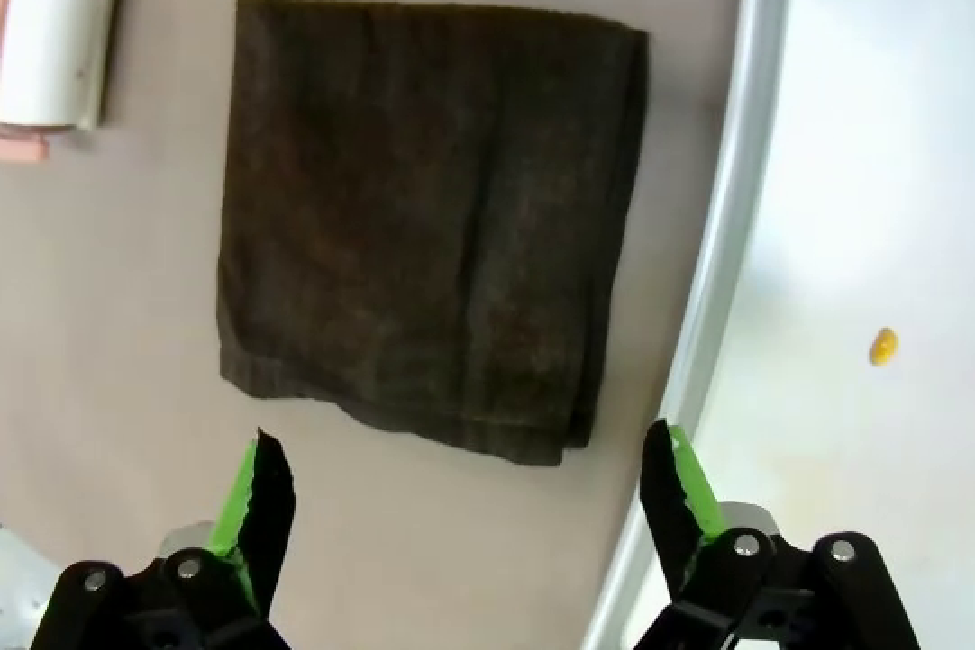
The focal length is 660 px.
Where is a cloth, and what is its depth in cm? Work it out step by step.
Position in the image: (433, 220)
Edges: (413, 435), (445, 4)
Apparent span = √((445 − 413)² + (435 − 4)²) = 432 px
Actual span ≈ 16.3 cm
Depth = focal length × actual span / apparent span = 660 × 16.3 / 432 = 24.9 cm
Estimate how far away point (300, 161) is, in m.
0.253
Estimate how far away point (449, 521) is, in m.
0.263
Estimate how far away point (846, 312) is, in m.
0.193
